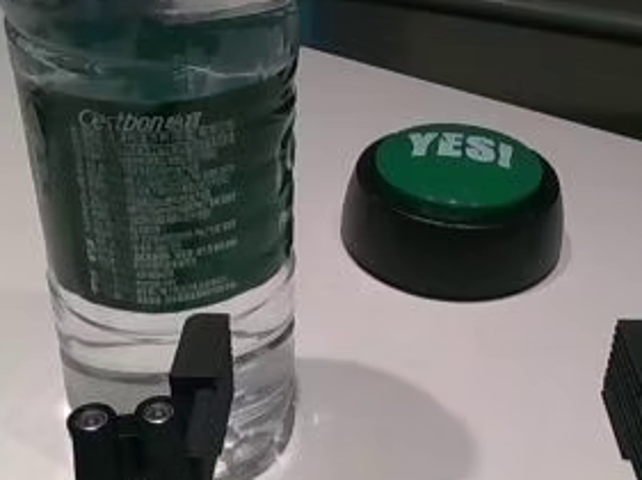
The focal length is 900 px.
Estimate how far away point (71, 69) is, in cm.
18.5
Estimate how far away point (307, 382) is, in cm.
29.6
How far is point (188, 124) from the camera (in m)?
0.192
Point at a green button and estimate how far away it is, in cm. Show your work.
Pixel: (460, 170)
Edges: (375, 163), (541, 177)
Apparent span = √((541 - 375)² + (177 - 163)²) = 167 px
Physical span ≈ 6.3 cm
Depth = focal length × physical span / apparent span = 900 × 6.3 / 167 = 34.0 cm
